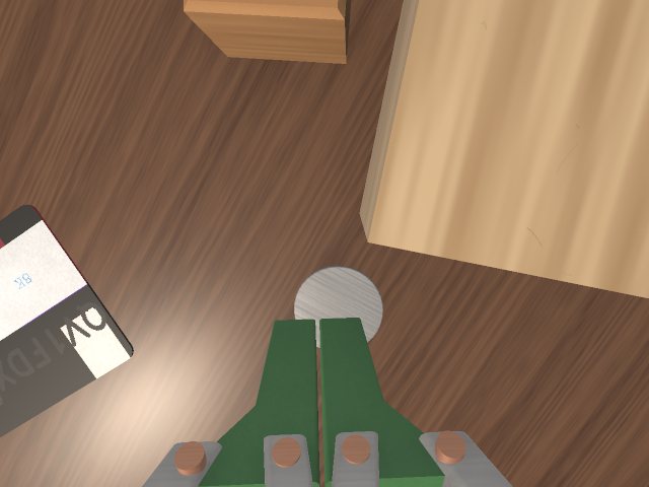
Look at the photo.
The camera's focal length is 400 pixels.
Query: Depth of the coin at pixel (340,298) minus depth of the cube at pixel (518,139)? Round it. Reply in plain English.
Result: Along the depth axis, the coin at pixel (340,298) lies beyond the cube at pixel (518,139) by 6 centimetres.
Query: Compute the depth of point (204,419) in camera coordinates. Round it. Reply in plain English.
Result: The estimated depth of point (204,419) from the camera is 12 centimetres.
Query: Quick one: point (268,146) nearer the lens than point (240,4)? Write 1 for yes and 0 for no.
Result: 0
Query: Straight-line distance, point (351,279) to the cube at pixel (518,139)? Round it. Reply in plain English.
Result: As the crow flies, point (351,279) to the cube at pixel (518,139) is 6 centimetres.
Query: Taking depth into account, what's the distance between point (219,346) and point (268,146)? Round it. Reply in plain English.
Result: In the real scene, point (219,346) and point (268,146) are separated by 6 centimetres, point to point.
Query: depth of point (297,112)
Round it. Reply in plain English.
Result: The scene depth at point (297,112) is 11 centimetres.
